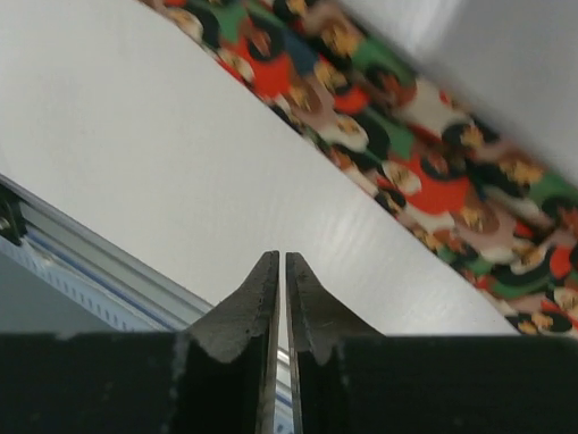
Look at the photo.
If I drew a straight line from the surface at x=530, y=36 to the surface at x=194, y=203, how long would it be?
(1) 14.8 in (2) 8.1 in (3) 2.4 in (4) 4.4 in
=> 2
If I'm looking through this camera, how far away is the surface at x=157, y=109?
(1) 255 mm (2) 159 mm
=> 1
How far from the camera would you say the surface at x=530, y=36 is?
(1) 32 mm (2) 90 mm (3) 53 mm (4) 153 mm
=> 4
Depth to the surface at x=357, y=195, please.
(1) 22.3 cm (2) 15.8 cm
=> 1
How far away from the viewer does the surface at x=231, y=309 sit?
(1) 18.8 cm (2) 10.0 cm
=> 2
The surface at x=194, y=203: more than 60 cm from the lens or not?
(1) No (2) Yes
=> 1
